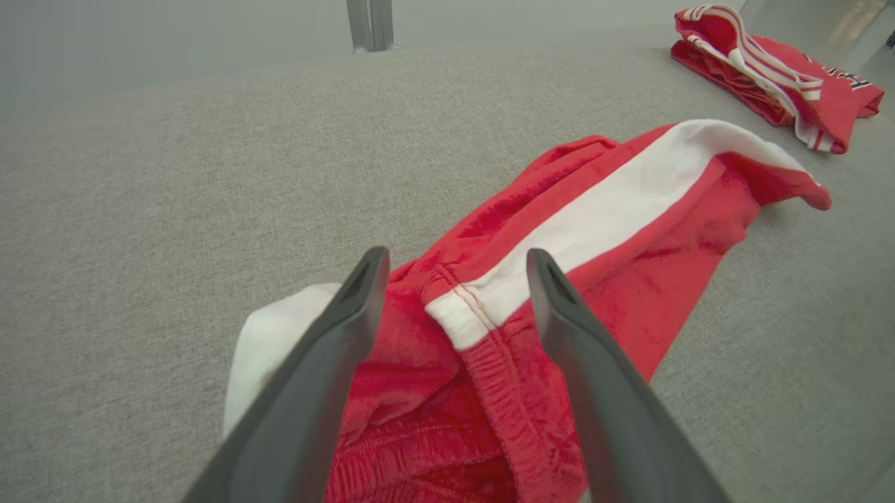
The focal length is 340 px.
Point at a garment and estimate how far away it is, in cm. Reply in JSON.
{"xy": [806, 95], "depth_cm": 28.2}
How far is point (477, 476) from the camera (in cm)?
13.4
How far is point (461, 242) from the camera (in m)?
0.155
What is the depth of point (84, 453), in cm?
13.2
